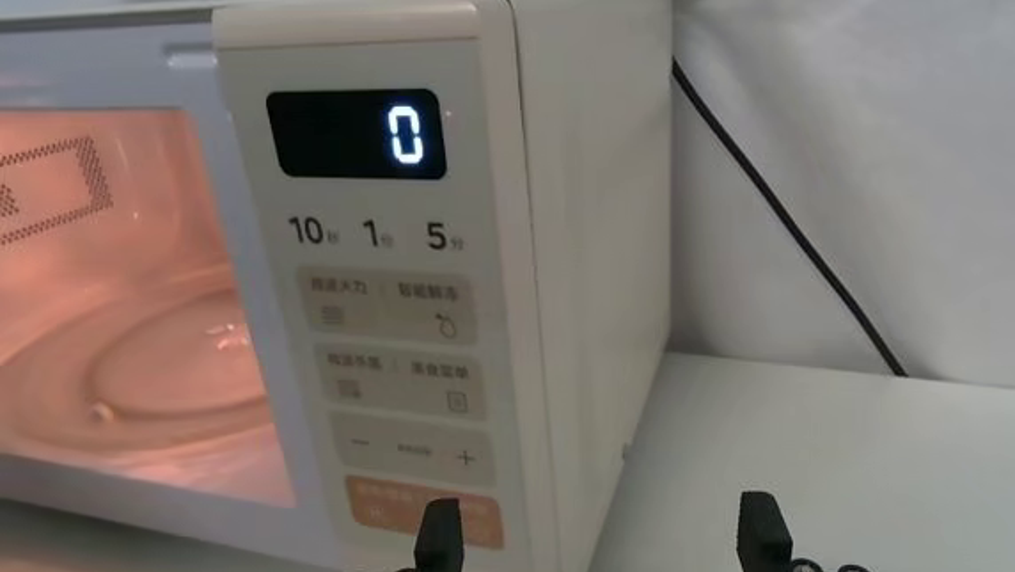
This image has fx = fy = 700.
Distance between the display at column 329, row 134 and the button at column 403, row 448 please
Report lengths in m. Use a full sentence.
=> The distance of the display at column 329, row 134 from the button at column 403, row 448 is about 0.104 metres.
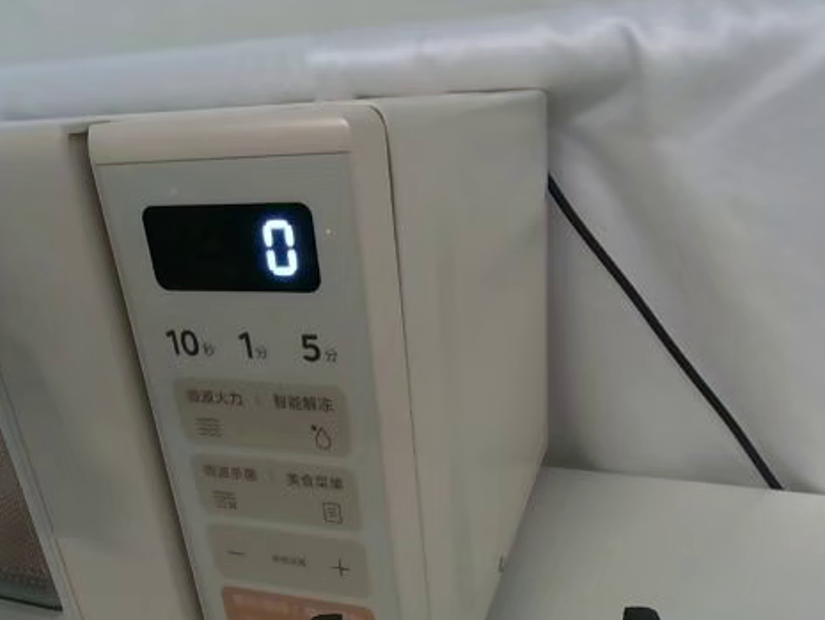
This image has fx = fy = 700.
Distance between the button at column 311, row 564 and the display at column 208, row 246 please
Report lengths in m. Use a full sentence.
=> The distance of the button at column 311, row 564 from the display at column 208, row 246 is about 0.106 metres.
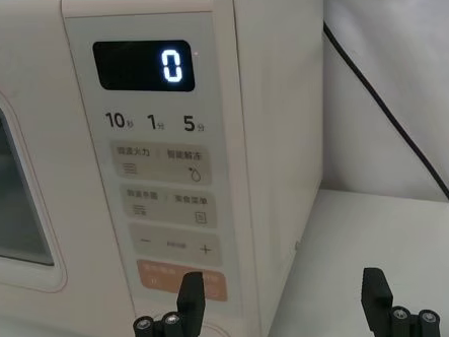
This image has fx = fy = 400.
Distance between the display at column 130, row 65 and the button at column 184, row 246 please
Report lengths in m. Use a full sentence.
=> The distance of the display at column 130, row 65 from the button at column 184, row 246 is about 0.105 metres.
